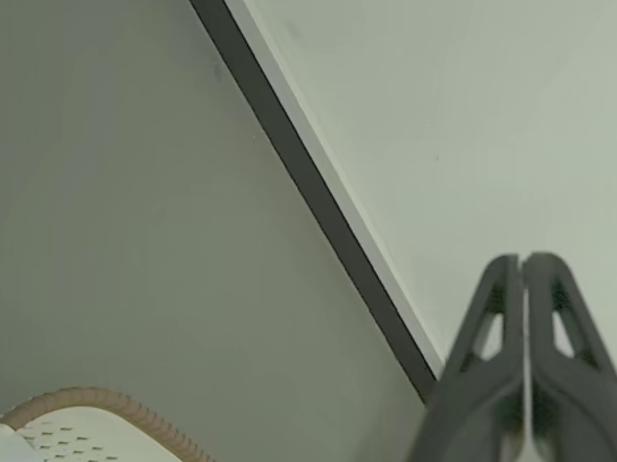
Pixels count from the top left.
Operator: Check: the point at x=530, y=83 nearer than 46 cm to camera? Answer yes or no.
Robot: No
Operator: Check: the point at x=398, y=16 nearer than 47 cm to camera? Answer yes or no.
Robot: No
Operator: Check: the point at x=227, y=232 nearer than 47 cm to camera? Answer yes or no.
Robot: No
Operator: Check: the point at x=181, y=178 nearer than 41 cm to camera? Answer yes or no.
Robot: No
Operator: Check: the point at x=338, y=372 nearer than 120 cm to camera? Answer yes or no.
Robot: Yes
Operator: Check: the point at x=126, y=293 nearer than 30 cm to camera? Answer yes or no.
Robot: No
